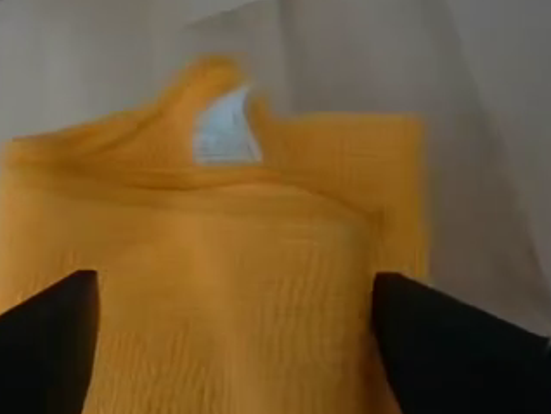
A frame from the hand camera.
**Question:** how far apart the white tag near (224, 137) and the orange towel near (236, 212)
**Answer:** 2.0 centimetres

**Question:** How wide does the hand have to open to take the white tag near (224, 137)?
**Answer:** 1.3 centimetres

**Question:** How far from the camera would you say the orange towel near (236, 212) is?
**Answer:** 13.0 centimetres

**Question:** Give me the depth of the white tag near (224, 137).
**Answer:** 13.9 centimetres

